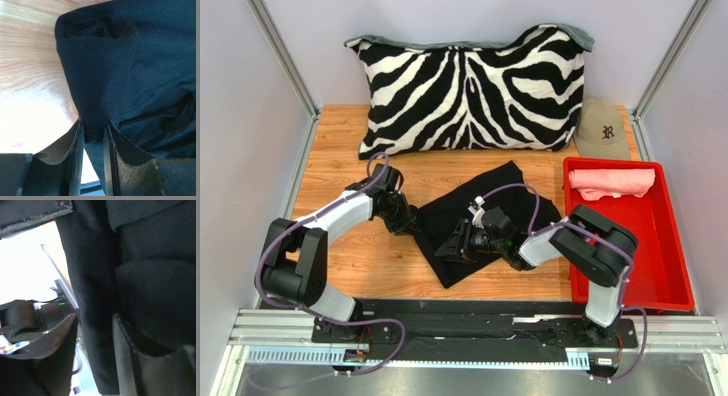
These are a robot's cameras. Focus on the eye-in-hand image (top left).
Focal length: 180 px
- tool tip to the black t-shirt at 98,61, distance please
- 2.2 inches.
